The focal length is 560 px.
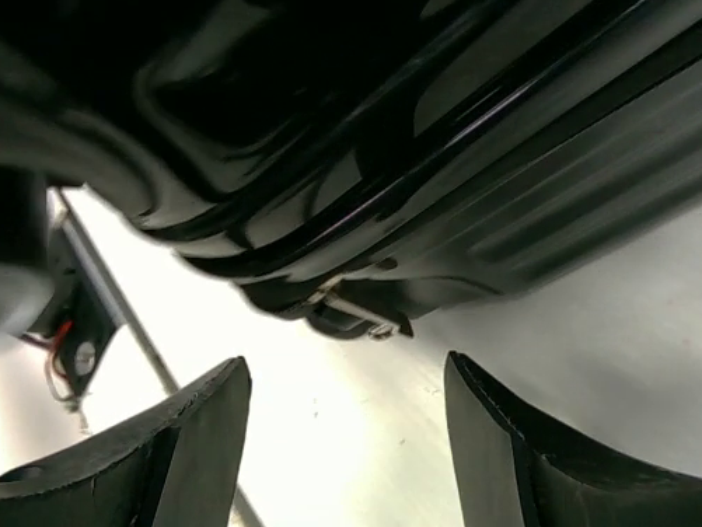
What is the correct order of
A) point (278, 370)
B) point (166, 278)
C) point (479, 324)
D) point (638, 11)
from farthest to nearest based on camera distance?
point (166, 278) > point (278, 370) > point (479, 324) > point (638, 11)

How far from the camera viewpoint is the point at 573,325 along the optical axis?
0.207 m

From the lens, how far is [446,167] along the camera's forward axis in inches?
4.49

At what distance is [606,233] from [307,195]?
97mm

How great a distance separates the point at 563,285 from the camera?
214mm

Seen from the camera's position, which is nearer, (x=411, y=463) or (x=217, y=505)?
(x=217, y=505)

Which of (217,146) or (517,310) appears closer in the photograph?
(217,146)

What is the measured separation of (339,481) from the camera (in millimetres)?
260

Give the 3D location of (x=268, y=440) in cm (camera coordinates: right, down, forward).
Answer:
(-4.6, 9.8, 29.9)

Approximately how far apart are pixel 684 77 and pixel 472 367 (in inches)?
2.91

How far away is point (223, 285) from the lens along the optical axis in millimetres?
366

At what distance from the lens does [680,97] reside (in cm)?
11.2

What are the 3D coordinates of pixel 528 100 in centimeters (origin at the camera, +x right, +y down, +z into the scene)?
(3.3, -3.0, 10.3)

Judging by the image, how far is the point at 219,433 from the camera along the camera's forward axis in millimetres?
115

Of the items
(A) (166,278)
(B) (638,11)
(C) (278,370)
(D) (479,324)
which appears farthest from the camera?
(A) (166,278)

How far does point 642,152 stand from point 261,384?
0.243 meters

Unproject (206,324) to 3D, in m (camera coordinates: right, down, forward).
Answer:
(-0.096, 0.041, 0.366)

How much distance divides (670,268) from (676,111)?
92 mm

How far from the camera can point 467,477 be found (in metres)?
0.115

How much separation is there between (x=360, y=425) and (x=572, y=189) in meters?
0.165

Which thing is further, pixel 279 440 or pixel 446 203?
pixel 279 440

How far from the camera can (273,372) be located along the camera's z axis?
0.312m

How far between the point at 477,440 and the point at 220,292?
0.285 meters
